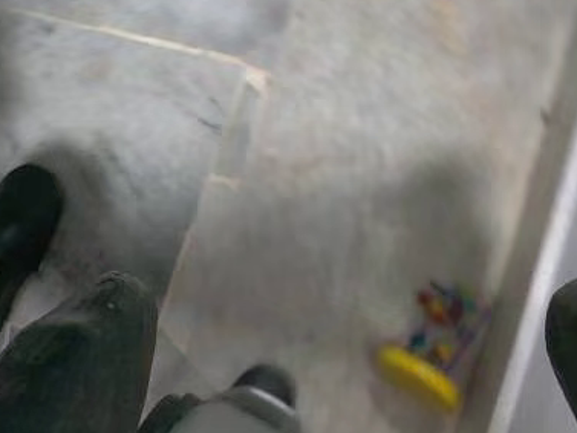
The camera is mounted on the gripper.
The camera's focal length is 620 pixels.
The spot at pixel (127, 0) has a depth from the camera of 65.8 cm.
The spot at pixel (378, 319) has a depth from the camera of 62.7 cm.
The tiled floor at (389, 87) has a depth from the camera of 65.6 cm.
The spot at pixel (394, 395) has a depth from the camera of 61.7 cm.
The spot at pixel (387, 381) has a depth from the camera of 61.9 cm.
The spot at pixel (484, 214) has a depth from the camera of 63.9 cm.
